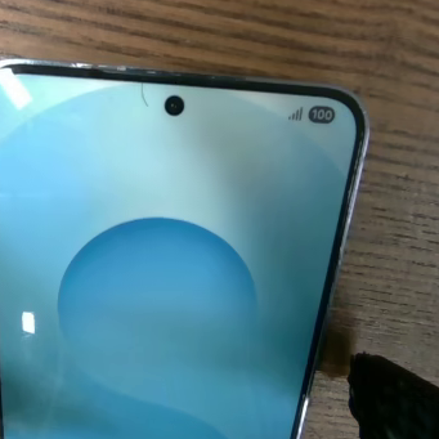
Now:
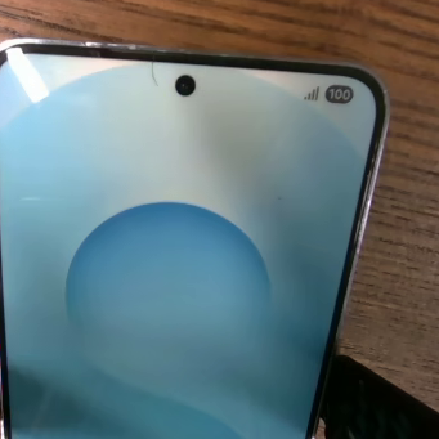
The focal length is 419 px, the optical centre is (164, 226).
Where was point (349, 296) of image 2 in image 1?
[382, 315]
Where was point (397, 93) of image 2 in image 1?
[426, 128]
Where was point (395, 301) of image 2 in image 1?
[428, 318]
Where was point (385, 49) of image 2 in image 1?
[416, 89]
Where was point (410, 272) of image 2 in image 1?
out of view
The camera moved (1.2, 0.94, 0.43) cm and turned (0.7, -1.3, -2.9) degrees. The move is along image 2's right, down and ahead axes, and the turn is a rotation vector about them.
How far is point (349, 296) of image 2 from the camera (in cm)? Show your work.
Match in image 1: (382, 315)
Lens distortion: small
Without the rotation = (382, 315) rotated by (-0.7, 1.3, 2.9) degrees = (390, 333)
Parallax in x = 390 - 349 = 41 px
Pixels from centre = 390 - 164 = 226 px
Depth = (focal length * move right - pixels from centre * move ahead) / parallax = (419 * 1.2 - 226 * 0.43) / 41 = (502.8 - 97.18) / 41 = 405.62 / 41 = 9.9 cm
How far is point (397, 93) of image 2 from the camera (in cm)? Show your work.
Match in image 1: (426, 128)
Lens distortion: small
Without the rotation = (426, 128) rotated by (-0.7, 1.3, 2.9) degrees = (443, 146)
Parallax in y = 146 - 93 = 53 px
Pixels from centre = 146 - 226 = -80 px
Depth = (focal length * move down - pixels from centre * move ahead) / parallax = (419 * 0.94 - (-80) * 0.43) / 53 = (393.86 - (-34.4)) / 53 = 428.26 / 53 = 8.1 cm
